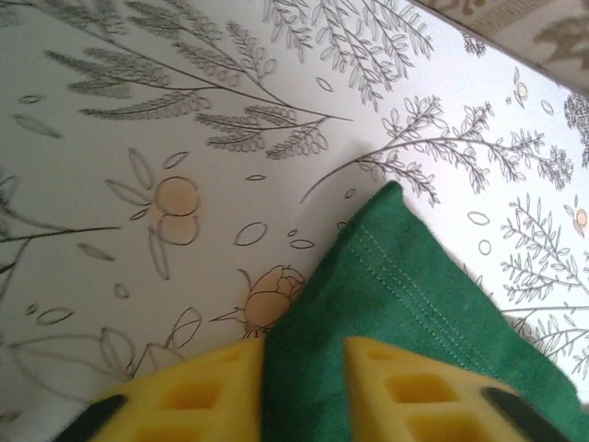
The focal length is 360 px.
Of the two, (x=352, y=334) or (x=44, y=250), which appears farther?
(x=352, y=334)

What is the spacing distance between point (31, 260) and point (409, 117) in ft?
0.38

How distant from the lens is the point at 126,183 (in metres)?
0.09

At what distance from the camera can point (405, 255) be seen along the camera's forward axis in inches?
4.54

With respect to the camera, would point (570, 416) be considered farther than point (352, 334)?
Yes

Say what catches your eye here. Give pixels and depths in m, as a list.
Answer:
- stitched green hem [405,277]: 0.116 m

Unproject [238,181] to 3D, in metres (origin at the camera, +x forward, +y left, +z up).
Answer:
(0.097, 0.016, 0.011)

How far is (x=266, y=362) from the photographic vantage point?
0.318 feet

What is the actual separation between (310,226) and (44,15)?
0.268 feet

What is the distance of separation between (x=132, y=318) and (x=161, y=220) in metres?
0.02

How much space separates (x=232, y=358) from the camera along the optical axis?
7.9 cm

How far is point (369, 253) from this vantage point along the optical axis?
110 millimetres

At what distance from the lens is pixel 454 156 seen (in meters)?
0.13

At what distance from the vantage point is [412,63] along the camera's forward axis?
0.12m

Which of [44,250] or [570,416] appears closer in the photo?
[44,250]

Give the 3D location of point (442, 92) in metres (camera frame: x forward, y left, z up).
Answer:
(0.128, -0.052, 0.046)

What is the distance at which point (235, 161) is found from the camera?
9.7 centimetres

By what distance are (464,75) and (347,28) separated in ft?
0.17
